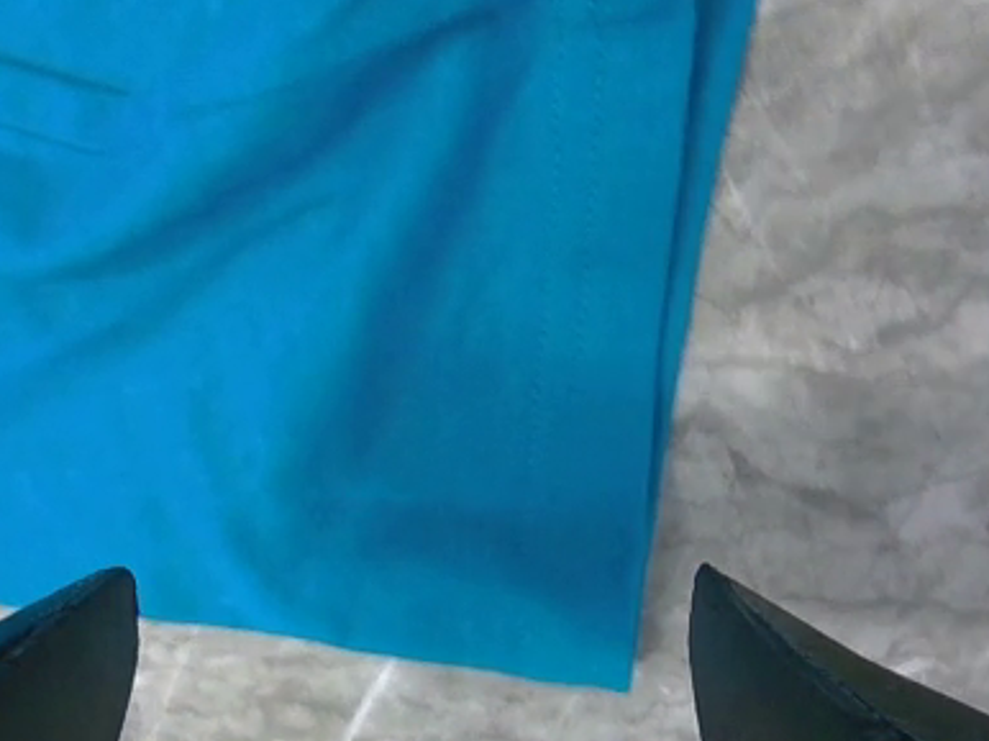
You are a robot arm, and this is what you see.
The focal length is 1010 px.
In this image, how far are the gripper's fingertips from the teal cloth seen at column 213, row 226? Use a full sentence.
Answer:
From the fingertips, the distance to the teal cloth comes to 0.077 m.
